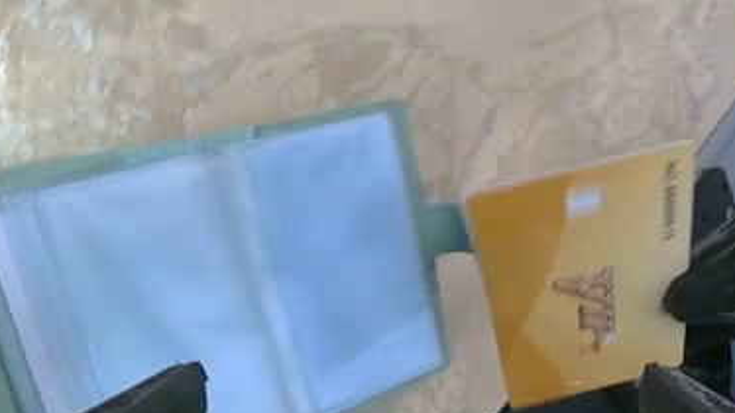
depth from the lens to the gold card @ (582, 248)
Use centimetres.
~18.9 centimetres
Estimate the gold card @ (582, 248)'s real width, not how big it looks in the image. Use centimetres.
~5.3 centimetres
